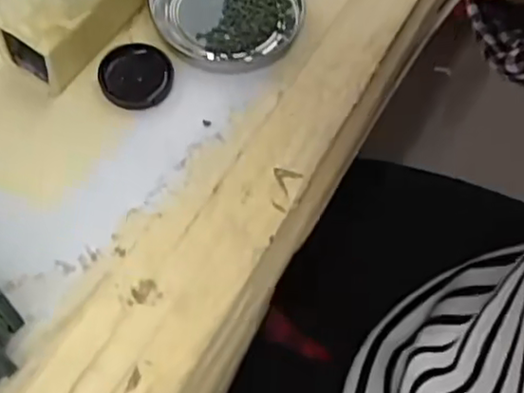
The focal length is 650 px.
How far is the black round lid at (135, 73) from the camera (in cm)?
31.5
